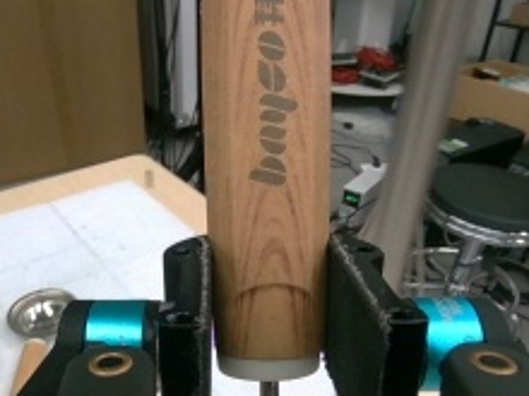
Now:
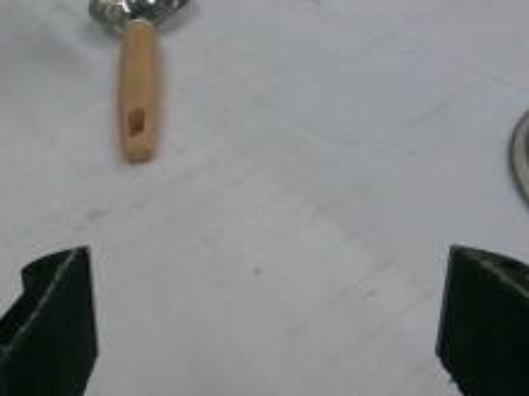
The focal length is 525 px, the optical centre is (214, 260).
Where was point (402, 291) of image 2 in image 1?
out of view
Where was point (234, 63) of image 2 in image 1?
hidden
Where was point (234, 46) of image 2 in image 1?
hidden
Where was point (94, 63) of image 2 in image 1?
[2, 361]
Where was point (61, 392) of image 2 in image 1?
on the gripper
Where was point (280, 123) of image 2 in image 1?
out of view
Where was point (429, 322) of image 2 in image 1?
out of view
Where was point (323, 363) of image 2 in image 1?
out of view
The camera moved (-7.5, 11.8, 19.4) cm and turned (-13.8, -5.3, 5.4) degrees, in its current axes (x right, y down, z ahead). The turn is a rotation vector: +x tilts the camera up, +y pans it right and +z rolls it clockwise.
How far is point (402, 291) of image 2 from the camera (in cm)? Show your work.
In image 1: out of view, so can't triangulate
Depth by eye ≈ 19.4 cm
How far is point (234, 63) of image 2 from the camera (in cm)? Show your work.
In image 1: hidden, so can't triangulate
Depth by eye ≈ 31.9 cm
